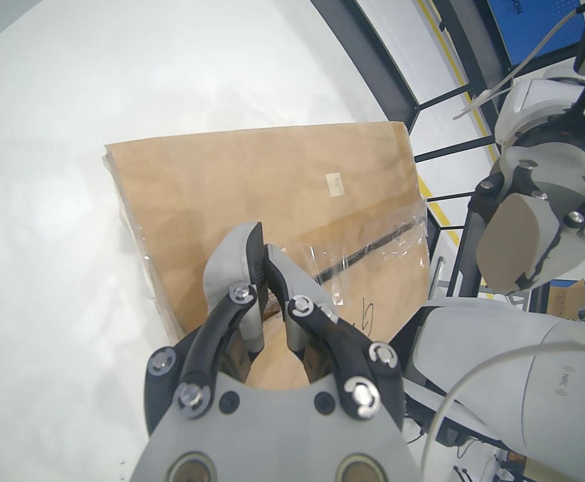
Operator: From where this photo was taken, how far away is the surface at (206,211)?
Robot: Depth: 13 centimetres.
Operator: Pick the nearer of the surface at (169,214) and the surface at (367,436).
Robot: The surface at (367,436) is nearer the lens.
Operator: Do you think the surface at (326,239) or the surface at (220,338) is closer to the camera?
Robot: The surface at (220,338) is closer.
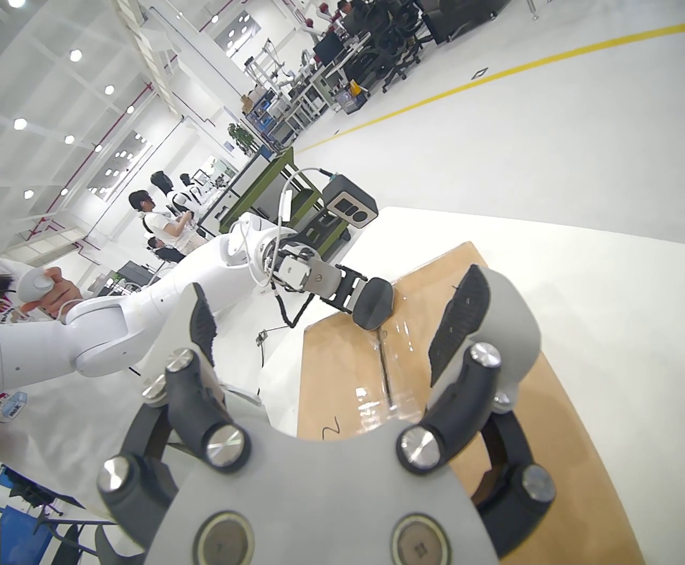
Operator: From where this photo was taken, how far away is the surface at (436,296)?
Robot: Depth: 24 centimetres.
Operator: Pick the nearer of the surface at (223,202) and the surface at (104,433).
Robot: The surface at (104,433) is nearer the lens.
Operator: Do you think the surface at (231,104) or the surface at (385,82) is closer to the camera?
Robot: The surface at (385,82) is closer.
